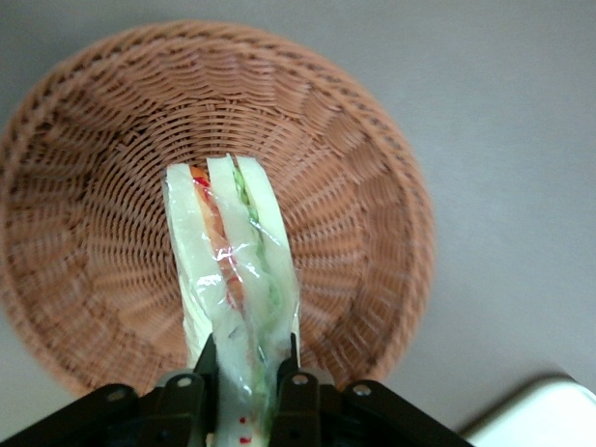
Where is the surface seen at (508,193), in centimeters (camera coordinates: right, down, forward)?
(16.0, -2.3, 28.4)

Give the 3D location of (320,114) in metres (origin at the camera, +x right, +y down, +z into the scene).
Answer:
(0.014, -0.070, 0.240)

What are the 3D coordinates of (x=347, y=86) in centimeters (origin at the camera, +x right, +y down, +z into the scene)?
(2.8, -7.8, 21.4)

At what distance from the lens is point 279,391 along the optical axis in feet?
0.373

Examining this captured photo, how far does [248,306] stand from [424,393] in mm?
267

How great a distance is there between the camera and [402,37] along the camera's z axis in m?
0.254

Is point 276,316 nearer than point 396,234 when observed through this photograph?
Yes

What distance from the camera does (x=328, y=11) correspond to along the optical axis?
0.821 ft

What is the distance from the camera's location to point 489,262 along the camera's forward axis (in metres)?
0.301

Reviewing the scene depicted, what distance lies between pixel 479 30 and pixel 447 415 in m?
0.323

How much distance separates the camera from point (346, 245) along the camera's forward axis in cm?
28.4

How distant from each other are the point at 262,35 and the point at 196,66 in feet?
0.150

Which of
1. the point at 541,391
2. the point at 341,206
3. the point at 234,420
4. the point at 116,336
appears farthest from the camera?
the point at 541,391

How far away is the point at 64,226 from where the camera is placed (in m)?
0.273

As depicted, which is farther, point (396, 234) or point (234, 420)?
point (396, 234)

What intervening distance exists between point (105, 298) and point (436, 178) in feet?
0.905

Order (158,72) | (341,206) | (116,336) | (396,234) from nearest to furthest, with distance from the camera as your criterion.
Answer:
(158,72)
(396,234)
(341,206)
(116,336)

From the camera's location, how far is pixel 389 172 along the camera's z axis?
236 millimetres

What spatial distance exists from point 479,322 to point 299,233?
0.576 feet

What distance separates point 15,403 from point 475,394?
0.424 metres

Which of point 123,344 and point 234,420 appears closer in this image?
point 234,420

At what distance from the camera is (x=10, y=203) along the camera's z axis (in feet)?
0.773

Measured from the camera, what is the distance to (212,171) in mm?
162
